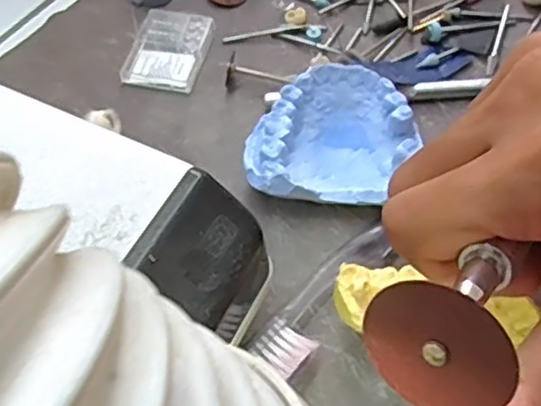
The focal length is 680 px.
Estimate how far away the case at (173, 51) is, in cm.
32.5
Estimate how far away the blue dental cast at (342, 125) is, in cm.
27.5
